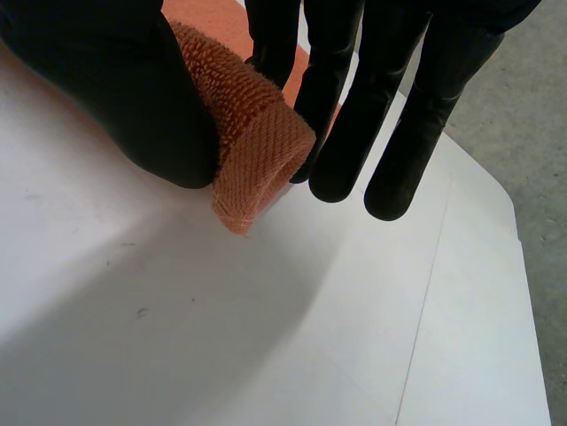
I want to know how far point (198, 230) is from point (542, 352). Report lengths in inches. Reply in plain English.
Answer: Taking depth into account, point (198, 230) and point (542, 352) are 32.9 inches apart.
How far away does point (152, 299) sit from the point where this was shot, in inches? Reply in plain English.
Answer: Point (152, 299) is at a depth of 6.1 inches.
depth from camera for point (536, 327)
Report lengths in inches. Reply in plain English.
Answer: In camera coordinates, point (536, 327) has a depth of 27.5 inches.
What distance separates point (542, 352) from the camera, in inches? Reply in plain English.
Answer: The range from the camera to point (542, 352) is 28.2 inches.
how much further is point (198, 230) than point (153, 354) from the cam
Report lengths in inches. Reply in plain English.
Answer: Behind point (153, 354), at a greater camera distance, sits point (198, 230), by 1.9 inches.
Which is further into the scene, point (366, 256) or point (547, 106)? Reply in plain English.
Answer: When point (366, 256) and point (547, 106) are compared by camera distance, the farther is point (547, 106).
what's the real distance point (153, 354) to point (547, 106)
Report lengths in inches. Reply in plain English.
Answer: Measured point to point, point (153, 354) and point (547, 106) are 25.3 inches apart.
